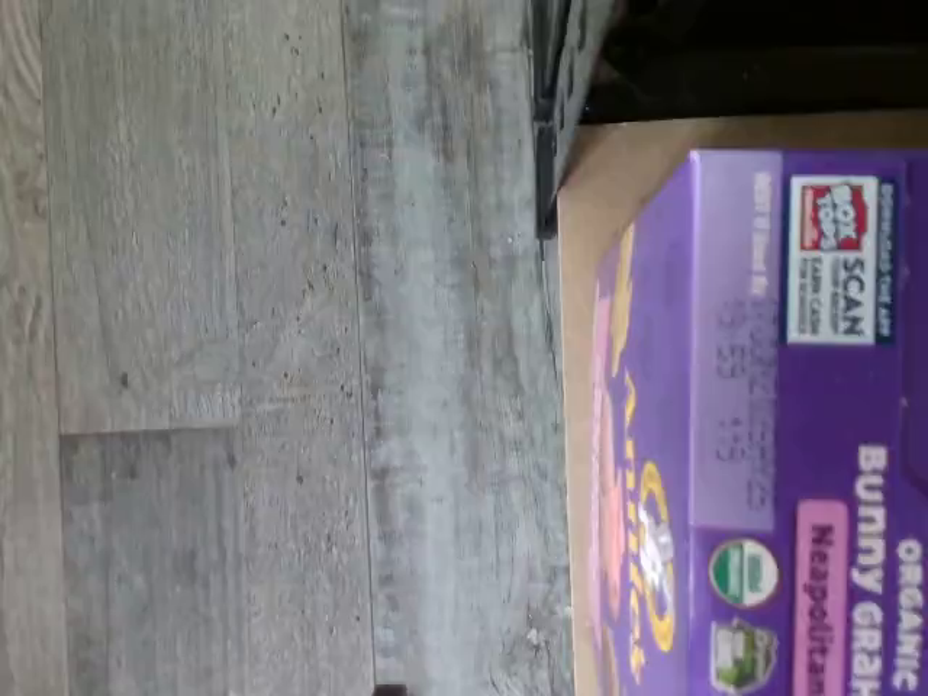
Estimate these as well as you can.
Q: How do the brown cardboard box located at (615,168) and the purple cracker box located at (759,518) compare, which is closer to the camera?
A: The purple cracker box
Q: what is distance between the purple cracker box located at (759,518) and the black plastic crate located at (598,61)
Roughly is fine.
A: Approximately 0.10 m
